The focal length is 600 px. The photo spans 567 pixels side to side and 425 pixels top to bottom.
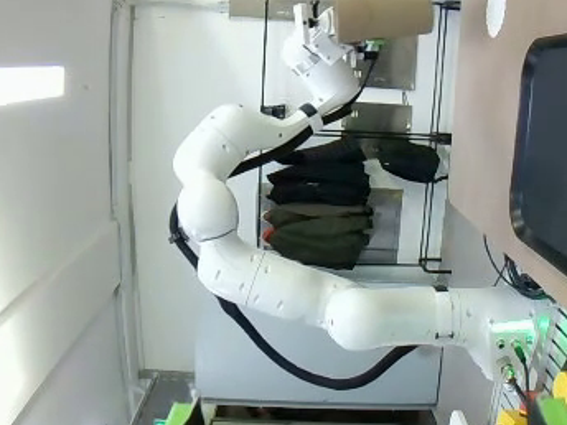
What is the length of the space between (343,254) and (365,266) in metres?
0.321

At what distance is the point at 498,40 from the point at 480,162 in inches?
8.32

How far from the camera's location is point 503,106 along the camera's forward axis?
86.4 centimetres

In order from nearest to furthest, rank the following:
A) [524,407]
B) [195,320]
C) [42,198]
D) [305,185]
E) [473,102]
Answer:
[524,407]
[473,102]
[42,198]
[305,185]
[195,320]

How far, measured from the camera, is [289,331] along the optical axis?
14.332ft

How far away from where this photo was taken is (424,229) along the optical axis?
4457 millimetres

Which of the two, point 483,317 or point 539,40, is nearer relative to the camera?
point 539,40

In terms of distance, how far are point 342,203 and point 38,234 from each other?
2.096m

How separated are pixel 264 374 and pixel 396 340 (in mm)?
3592

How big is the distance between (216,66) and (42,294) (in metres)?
2.102

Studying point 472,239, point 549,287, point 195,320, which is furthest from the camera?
point 195,320

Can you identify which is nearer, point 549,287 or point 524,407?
point 549,287

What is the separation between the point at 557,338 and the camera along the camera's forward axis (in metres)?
0.916

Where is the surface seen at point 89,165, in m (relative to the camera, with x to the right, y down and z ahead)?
(-1.282, -0.320, 3.812)

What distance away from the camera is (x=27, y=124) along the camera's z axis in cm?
294.8

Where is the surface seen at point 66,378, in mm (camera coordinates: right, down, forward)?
(-1374, 1002, 3476)

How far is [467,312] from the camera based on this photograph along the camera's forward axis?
100.8cm

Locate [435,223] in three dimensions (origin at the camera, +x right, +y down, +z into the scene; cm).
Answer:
(115.6, 7.5, 444.4)

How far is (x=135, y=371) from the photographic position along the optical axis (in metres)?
4.609

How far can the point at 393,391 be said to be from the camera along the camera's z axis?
442.1 cm

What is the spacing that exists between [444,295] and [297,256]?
10.736 ft

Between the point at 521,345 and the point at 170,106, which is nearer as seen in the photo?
the point at 521,345

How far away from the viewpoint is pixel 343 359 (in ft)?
14.375
